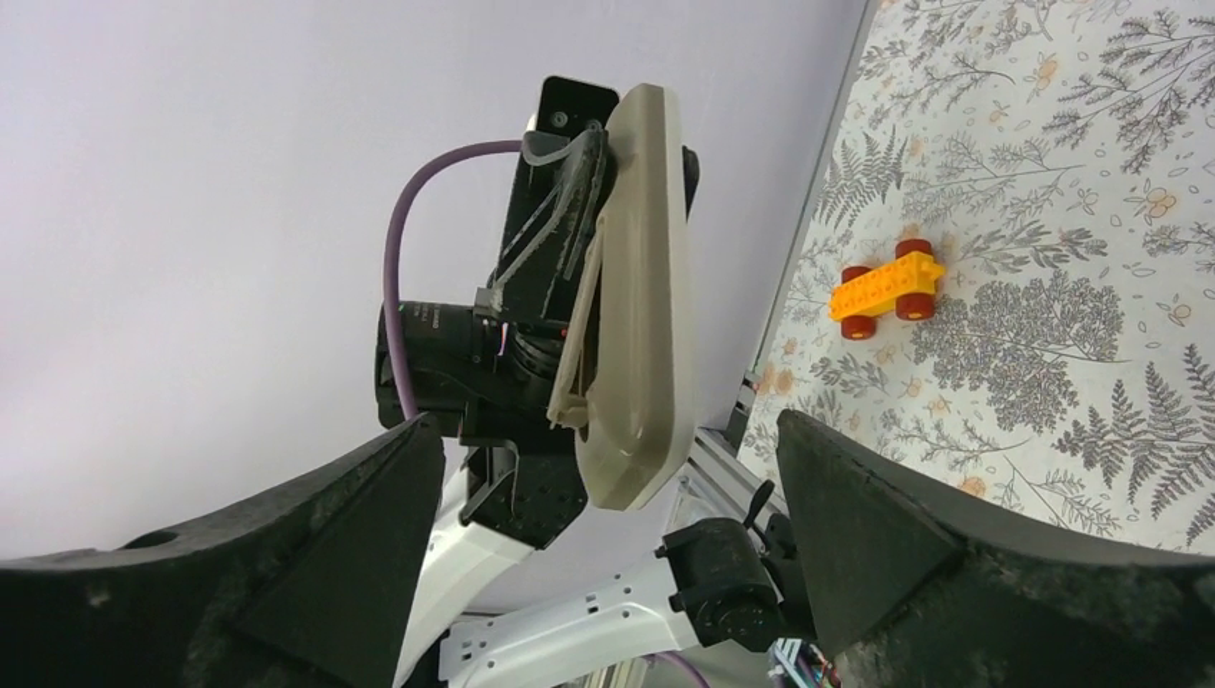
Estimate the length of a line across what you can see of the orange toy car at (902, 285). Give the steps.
True size ≈ 9.9 cm
Endpoints: (834, 319), (941, 267)
Apparent size = √((941 − 834)² + (319 − 267)²) = 119 px
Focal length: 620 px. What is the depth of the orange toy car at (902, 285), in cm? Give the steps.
Depth = focal length × true size / apparent size = 620 × 9.9 / 119 = 51.6 cm
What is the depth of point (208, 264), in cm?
61.6
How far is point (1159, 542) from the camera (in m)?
0.317
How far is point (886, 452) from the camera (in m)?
0.503
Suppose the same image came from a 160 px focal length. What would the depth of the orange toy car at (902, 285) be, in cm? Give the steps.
Depth = focal length × true size / apparent size = 160 × 9.9 / 119 = 13.3 cm
